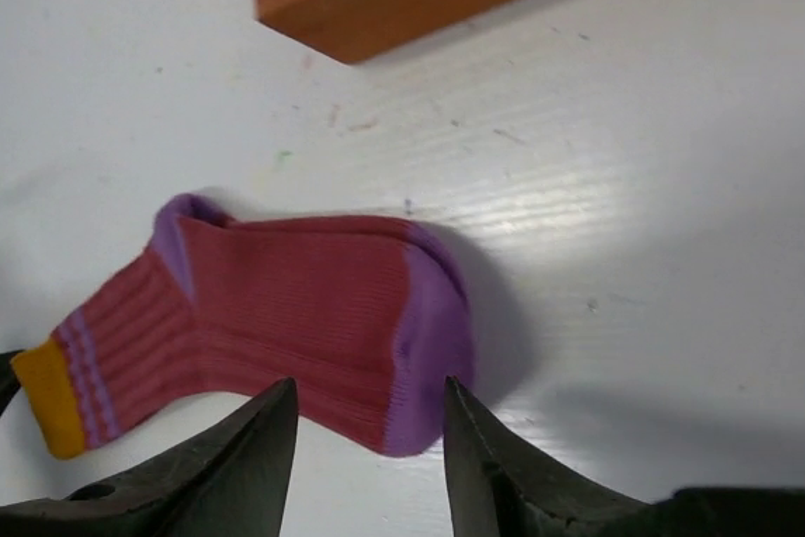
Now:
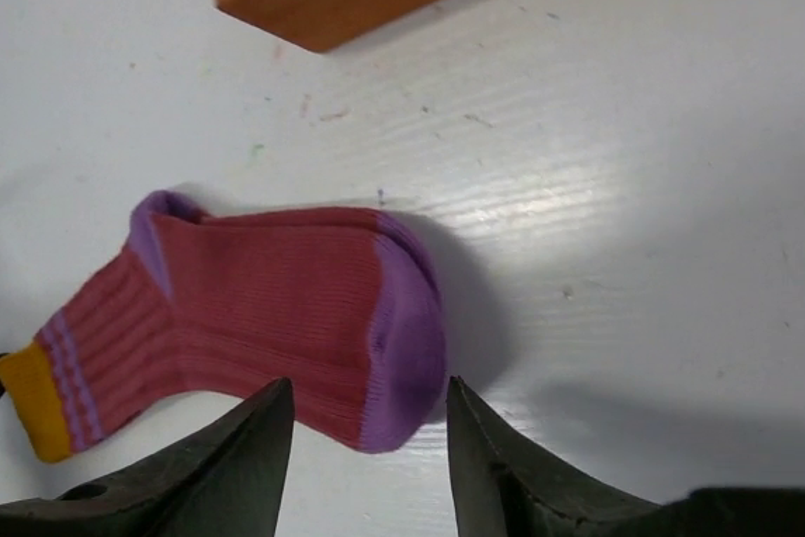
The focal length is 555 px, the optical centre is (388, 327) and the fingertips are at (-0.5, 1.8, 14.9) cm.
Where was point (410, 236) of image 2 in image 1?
[440, 247]
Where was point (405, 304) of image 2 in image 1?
[433, 312]
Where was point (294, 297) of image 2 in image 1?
[320, 302]
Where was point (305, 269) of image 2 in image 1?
[332, 275]
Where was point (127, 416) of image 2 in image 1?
[143, 415]
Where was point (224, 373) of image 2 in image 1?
[244, 374]
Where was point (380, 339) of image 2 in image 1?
[405, 346]
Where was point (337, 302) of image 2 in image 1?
[364, 309]
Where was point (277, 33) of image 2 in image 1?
[310, 44]
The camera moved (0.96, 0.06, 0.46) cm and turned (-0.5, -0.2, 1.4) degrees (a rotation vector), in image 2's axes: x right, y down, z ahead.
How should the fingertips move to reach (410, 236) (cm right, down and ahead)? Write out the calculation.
Same point in image 1: (440, 247)
Lens distortion: small
Without the rotation = (440, 247) rotated by (0.5, 0.2, -1.4) degrees = (440, 241)
Disparity in x = 440 - 410 = 30 px
Pixels from centre = 440 - 388 = 52 px
Depth = (focal length × move right - pixels from centre × move ahead) / disparity = (555 × 0.96 - 52 × 0.46) / 30 = (532.8 - 23.92) / 30 = 508.88 / 30 = 17.0 cm
Right of the camera = (x - centre x) × depth / focal length = (410 - 388) × 17.0 / 555 = 0.7 cm
Down from the camera = (y - centre y) × depth / focal length = (236 - 327) × 17.0 / 555 = -2.8 cm
From the fingertips = (right, down, depth) - fingertips = (0.7, -2.8, 17.0) - (-0.5, 1.8, 14.9) = (1.2, -4.6, 2.1) cm
Between the fingers? no
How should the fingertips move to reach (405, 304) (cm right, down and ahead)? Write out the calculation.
Same point in image 1: (433, 312)
Lens distortion: small
Without the rotation = (433, 312) rotated by (0.5, 0.2, -1.4) degrees = (435, 306)
Disparity in x = 435 - 405 = 30 px
Pixels from centre = 435 - 388 = 47 px
Depth = (focal length × move right - pixels from centre × move ahead) / disparity = (555 × 0.96 - 47 × 0.46) / 30 = (532.8 - 21.62) / 30 = 511.18 / 30 = 17.0 cm
Right of the camera = (x - centre x) × depth / focal length = (405 - 388) × 17.0 / 555 = 0.5 cm
Down from the camera = (y - centre y) × depth / focal length = (304 - 327) × 17.0 / 555 = -0.7 cm
From the fingertips = (right, down, depth) - fingertips = (0.5, -0.7, 17.0) - (-0.5, 1.8, 14.9) = (1.0, -2.5, 2.1) cm
Between the fingers? no
